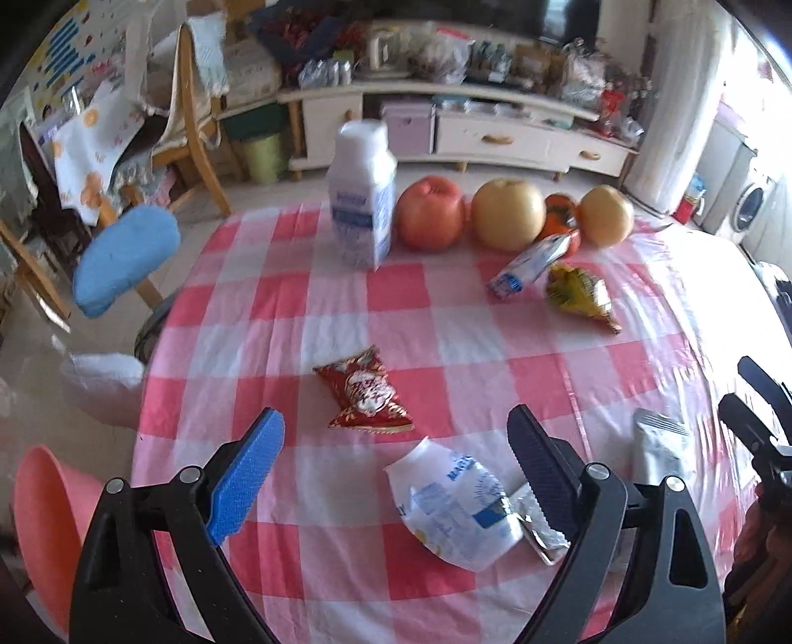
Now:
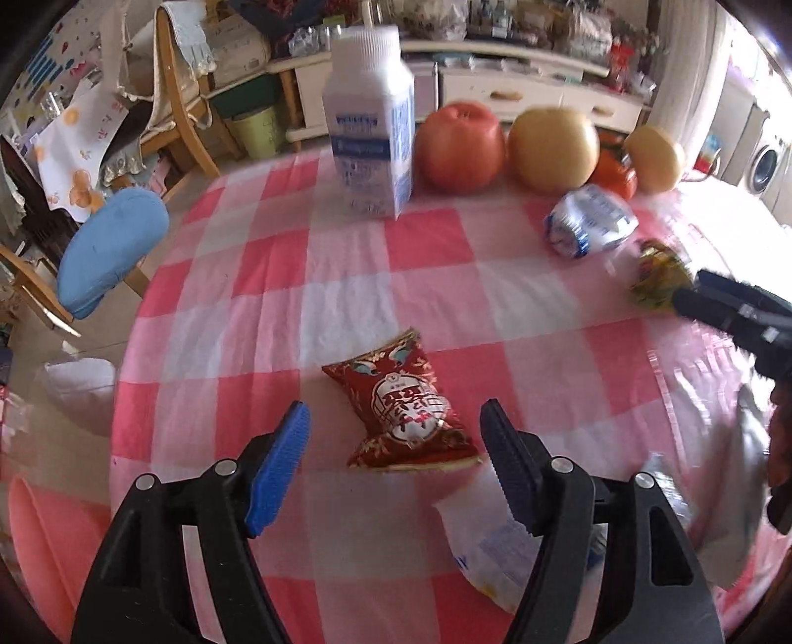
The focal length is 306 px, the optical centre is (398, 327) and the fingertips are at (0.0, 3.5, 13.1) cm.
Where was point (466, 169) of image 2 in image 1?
[431, 234]
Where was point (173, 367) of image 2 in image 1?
[199, 368]
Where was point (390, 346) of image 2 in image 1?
[359, 355]
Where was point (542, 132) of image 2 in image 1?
[496, 204]
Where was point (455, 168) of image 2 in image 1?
[423, 233]
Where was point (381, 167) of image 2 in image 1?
[366, 232]
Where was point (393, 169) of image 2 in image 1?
[375, 235]
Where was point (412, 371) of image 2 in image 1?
[371, 370]
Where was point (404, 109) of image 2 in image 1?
[386, 191]
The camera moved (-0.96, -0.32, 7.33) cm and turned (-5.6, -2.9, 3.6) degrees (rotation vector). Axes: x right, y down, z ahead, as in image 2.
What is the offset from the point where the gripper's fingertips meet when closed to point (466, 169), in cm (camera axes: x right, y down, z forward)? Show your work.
Same point in image 1: (431, 234)
Lens distortion: too large to triangulate
Estimated depth: about 19.3 cm
Right of the camera: about 4.8 cm
Down from the camera: about -11.3 cm
Offset = (right, down, depth) - fingertips = (4.8, -11.3, 19.3) - (0.0, 3.5, 13.1) = (4.8, -14.8, 6.2) cm
If I closed now, would that point be between the fingertips? no
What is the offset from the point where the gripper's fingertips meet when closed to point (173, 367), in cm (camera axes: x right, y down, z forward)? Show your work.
Same point in image 1: (199, 368)
Lens distortion: too large to triangulate
Estimated depth: about 16.4 cm
Right of the camera: about -15.2 cm
Down from the camera: about 2.7 cm
Offset = (right, down, depth) - fingertips = (-15.2, 2.7, 16.4) - (0.0, 3.5, 13.1) = (-15.2, -0.8, 3.3) cm
If I closed now, would that point be between the fingertips? no
